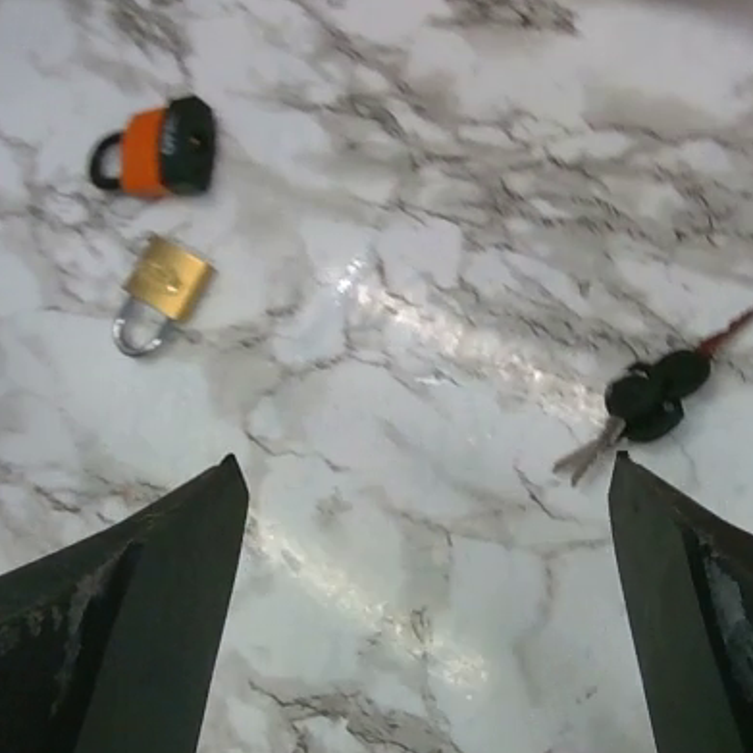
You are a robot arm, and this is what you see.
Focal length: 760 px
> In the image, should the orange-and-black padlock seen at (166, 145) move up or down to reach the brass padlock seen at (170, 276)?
down
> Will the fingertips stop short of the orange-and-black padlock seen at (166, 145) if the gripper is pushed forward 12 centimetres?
yes
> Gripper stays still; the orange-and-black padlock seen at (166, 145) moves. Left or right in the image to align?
right
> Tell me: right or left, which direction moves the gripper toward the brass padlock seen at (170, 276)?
left
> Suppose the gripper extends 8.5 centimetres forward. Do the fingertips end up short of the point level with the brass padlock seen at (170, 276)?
yes
